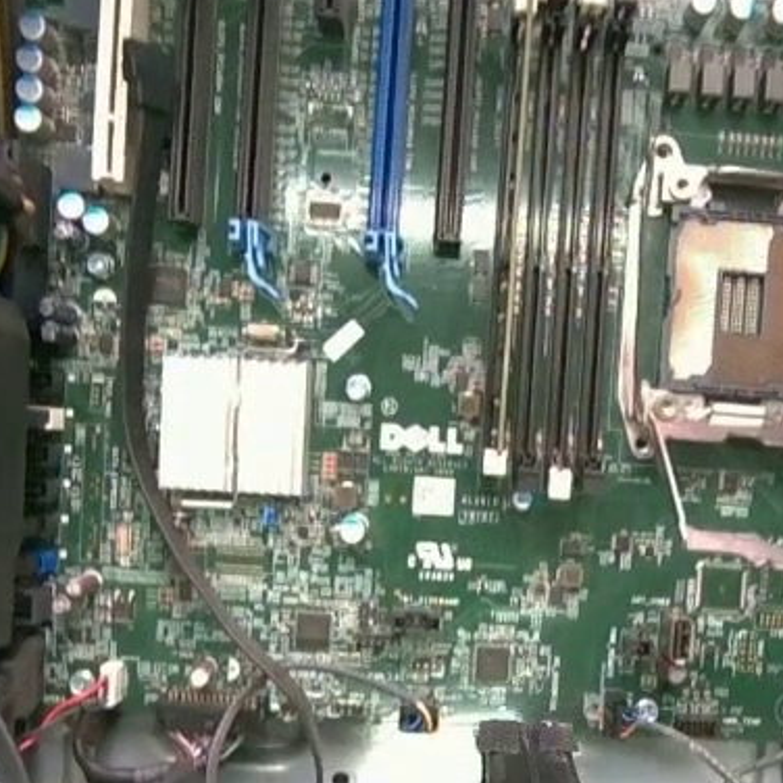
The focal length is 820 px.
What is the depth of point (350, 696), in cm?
26.5
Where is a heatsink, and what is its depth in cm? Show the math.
Location: (232, 411)
Edges: (161, 423), (309, 429)
Apparent span = sqrt((309 - 161)^2 + (429 - 423)^2) = 148 px
Physical span: about 4.6 cm
Depth = focal length * physical span / apparent span = 820 * 4.6 / 148 = 25.5 cm
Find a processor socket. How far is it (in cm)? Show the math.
Location: (742, 271)
Edges: (734, 396), (747, 222)
Apparent span = sqrt((747 - 734)^2 + (396 - 222)^2) = 174 px
Physical span: about 5.7 cm
Depth = focal length * physical span / apparent span = 820 * 5.7 / 174 = 26.9 cm
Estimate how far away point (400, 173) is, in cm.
25.7
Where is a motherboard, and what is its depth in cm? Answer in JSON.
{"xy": [552, 373], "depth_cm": 26.0}
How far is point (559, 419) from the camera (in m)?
0.26
